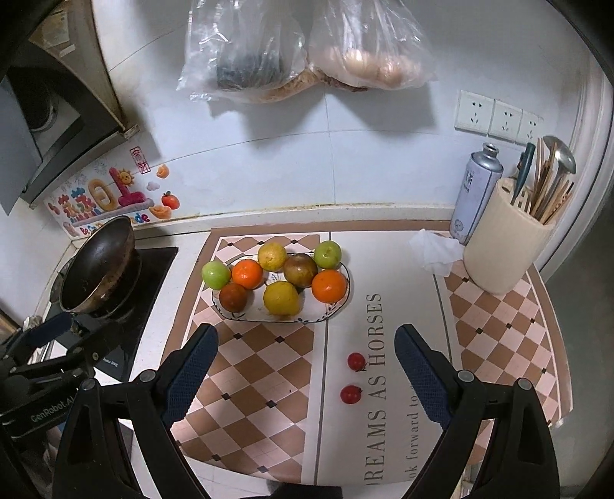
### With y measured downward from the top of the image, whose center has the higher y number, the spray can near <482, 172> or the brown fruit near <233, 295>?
the brown fruit

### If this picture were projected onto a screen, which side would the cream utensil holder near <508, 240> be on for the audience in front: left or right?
right

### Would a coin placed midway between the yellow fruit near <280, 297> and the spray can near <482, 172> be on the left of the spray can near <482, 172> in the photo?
yes

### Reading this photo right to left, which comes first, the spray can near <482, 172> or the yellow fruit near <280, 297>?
the spray can

